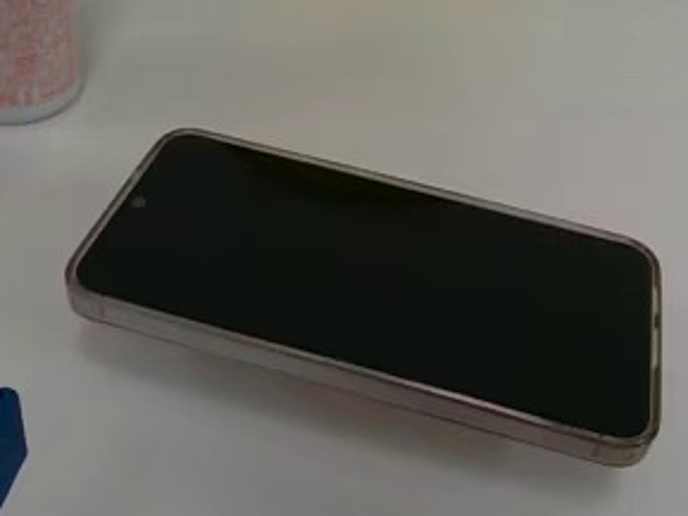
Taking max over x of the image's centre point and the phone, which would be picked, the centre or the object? the object
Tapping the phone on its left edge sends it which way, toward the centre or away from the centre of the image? away from the centre
